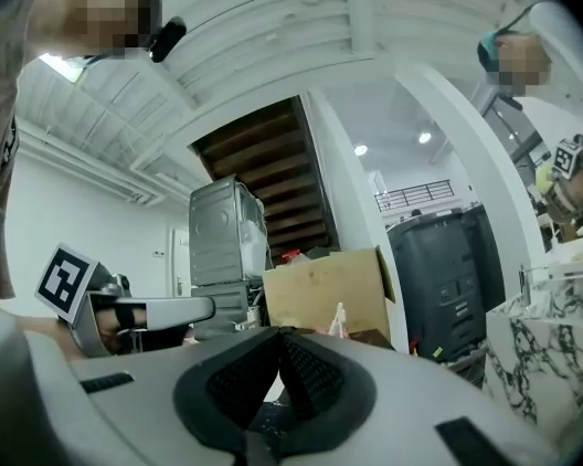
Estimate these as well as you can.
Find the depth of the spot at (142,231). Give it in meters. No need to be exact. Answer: about 1.96 meters
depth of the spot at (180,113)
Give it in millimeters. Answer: about 1283 millimeters
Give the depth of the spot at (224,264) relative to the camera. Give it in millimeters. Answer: about 1058 millimeters
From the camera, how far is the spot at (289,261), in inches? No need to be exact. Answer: about 41 inches
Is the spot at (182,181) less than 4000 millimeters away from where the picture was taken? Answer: yep
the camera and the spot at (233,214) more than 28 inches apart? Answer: yep
